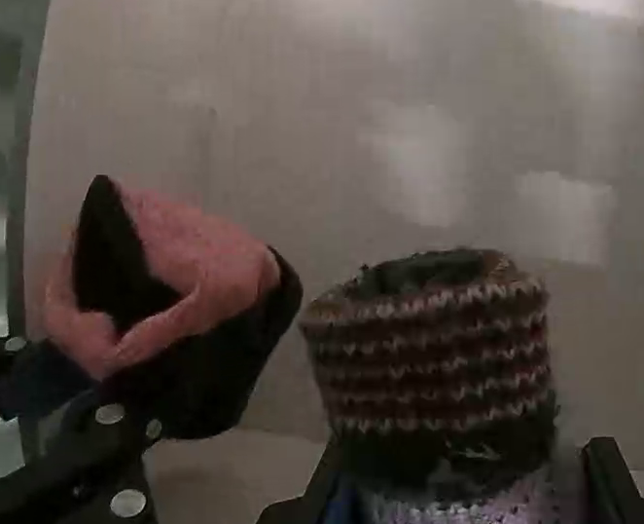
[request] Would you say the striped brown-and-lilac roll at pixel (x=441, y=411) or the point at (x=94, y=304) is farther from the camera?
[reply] I'd go with the point at (x=94, y=304).
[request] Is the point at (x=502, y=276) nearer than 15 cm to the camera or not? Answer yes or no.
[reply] yes
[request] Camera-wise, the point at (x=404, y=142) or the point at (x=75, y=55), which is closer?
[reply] The point at (x=404, y=142) is nearer.
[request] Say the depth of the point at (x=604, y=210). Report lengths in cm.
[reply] I'd say 13.6 cm.
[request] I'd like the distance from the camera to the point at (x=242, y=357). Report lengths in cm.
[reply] Close to 14.6 cm.
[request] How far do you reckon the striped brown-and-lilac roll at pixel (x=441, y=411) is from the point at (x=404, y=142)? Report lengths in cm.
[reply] Roughly 9.5 cm in a straight line.
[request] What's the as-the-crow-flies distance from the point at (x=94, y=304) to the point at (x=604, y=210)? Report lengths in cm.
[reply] Roughly 13.6 cm in a straight line.
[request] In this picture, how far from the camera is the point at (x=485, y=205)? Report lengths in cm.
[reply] It's roughly 15.0 cm from the lens.
